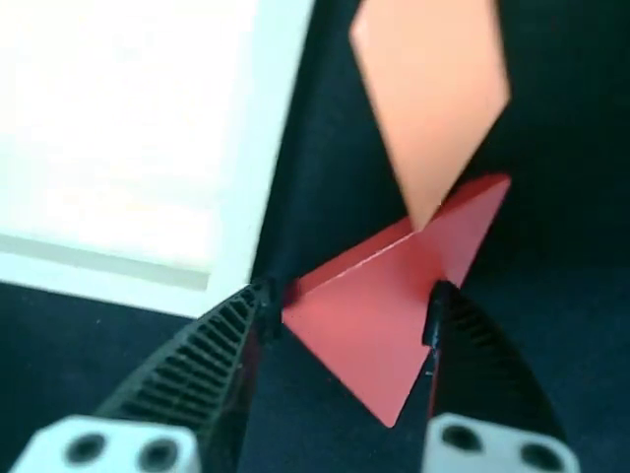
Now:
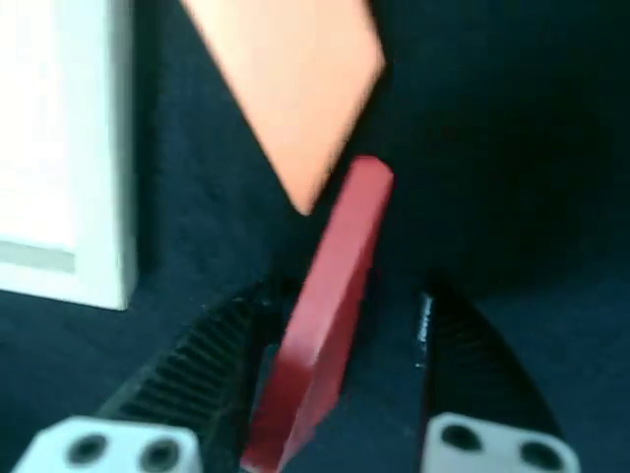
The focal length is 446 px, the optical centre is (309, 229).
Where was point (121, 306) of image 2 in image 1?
hidden
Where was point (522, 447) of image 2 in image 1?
on the gripper
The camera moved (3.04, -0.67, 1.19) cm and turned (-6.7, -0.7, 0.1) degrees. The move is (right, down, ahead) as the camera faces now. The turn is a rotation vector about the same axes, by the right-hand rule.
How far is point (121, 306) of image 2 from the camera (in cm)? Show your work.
Match in image 1: hidden, so can't triangulate
Estimated depth ~ 11.9 cm
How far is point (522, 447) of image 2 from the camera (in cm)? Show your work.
Match in image 1: it moves with the camera, so can't triangulate
Estimated depth ~ 7.2 cm
